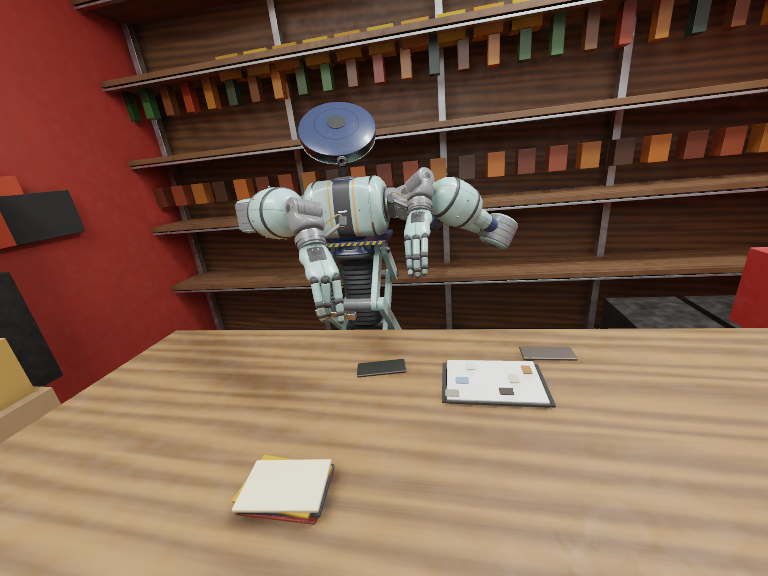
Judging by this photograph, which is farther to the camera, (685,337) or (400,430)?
(685,337)

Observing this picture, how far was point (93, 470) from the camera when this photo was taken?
22.09 inches

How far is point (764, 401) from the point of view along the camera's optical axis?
55.5 centimetres

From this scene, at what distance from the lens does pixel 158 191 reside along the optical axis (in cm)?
228.6

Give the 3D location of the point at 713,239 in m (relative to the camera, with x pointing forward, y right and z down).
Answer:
(2.020, 2.011, -0.296)

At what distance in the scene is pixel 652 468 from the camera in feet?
1.522

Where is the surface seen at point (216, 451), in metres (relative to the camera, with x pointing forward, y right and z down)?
(0.573, -0.290, 0.283)

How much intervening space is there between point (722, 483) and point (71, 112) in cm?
282.6

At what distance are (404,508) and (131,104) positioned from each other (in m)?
2.775

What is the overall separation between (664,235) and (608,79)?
995mm

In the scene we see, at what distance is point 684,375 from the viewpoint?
0.634 meters

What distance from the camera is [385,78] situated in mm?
1846

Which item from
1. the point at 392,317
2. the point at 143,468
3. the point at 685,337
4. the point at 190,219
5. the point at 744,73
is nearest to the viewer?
the point at 143,468

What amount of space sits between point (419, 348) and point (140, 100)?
2624mm

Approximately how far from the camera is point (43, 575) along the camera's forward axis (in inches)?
16.23

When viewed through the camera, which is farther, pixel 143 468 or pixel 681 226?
pixel 681 226

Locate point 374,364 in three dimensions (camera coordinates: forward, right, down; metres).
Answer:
(0.763, -0.022, 0.176)

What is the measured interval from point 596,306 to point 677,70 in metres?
1.365

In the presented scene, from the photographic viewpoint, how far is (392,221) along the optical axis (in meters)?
2.327

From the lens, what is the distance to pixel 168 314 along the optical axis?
7.829ft

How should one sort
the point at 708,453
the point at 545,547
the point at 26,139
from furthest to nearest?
the point at 26,139 → the point at 708,453 → the point at 545,547

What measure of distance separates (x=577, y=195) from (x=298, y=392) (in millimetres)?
1728

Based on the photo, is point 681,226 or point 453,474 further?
point 681,226
